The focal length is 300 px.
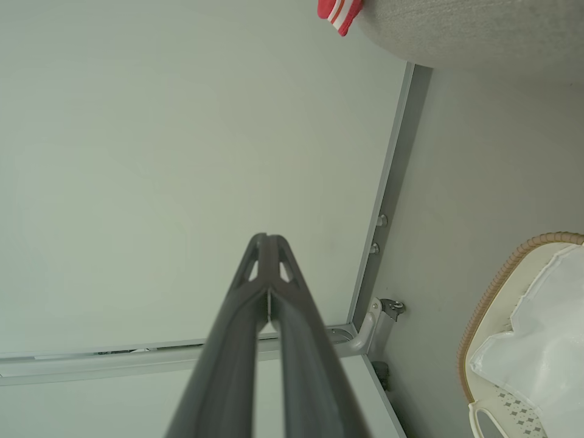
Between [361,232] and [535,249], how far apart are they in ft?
1.79

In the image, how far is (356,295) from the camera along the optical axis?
1.04 m

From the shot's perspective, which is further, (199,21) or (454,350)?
(454,350)

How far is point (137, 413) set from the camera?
2.273ft

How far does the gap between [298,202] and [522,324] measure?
527 millimetres

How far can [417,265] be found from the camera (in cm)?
83.2

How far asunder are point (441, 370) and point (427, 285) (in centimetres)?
20.7

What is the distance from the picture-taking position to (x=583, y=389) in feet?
1.27

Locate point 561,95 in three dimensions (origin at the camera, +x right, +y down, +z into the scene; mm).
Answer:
(394, -180, 476)

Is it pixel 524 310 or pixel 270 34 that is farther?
pixel 270 34

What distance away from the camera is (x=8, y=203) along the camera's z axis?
0.62 metres

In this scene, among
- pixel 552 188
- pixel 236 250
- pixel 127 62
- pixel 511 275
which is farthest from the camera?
pixel 236 250

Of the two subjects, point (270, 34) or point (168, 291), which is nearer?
point (270, 34)

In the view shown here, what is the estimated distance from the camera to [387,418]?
79.9 cm

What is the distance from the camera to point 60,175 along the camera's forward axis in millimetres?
626

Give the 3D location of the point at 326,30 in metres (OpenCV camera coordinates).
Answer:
(0.067, -0.379, 0.635)

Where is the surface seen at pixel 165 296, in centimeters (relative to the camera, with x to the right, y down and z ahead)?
(-37.9, 23.2, 85.9)

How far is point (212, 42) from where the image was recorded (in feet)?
1.99

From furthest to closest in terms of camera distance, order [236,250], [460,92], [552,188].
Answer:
1. [236,250]
2. [460,92]
3. [552,188]

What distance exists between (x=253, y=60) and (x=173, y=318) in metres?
0.76

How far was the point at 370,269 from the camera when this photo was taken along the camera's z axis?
1092 mm

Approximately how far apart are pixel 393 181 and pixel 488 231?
312mm

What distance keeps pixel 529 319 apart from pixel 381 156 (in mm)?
487
